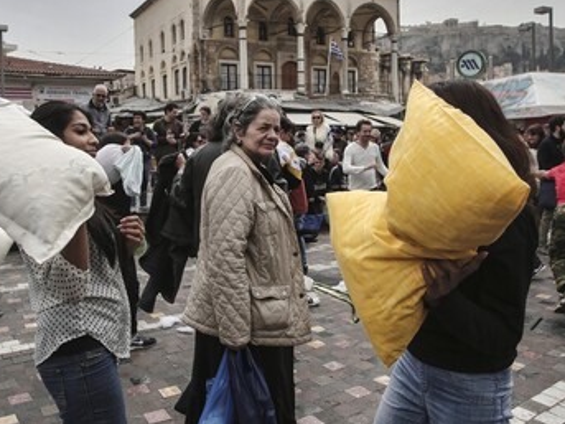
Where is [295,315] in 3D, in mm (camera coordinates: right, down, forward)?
(59, 484, 2556)

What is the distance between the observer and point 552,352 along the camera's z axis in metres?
4.85

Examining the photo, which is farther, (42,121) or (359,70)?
(359,70)

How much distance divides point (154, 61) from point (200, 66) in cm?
966

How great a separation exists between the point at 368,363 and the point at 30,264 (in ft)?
10.4

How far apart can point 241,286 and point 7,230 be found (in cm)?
113

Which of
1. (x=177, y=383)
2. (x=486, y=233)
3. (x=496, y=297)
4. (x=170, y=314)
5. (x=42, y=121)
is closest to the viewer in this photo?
(x=486, y=233)

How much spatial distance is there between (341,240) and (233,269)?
869 mm

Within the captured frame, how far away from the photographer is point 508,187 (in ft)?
4.07

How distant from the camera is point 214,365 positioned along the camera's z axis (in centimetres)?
265

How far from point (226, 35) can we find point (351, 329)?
34.0 m

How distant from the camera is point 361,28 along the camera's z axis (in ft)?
134

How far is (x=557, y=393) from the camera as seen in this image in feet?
13.3

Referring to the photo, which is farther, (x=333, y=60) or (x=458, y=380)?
(x=333, y=60)

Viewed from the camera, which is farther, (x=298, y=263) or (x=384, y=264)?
(x=298, y=263)

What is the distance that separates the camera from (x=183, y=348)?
482cm

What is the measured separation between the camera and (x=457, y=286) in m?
1.59

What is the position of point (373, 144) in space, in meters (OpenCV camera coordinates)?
(1.25, -0.94, 7.61)

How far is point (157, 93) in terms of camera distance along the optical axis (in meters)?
43.9

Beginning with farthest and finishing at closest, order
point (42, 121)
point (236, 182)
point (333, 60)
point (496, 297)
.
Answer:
point (333, 60)
point (236, 182)
point (42, 121)
point (496, 297)

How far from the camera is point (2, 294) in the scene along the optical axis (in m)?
6.56

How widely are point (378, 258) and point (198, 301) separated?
130cm

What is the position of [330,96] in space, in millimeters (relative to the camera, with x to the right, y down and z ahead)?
(3133, -7659, 36125)
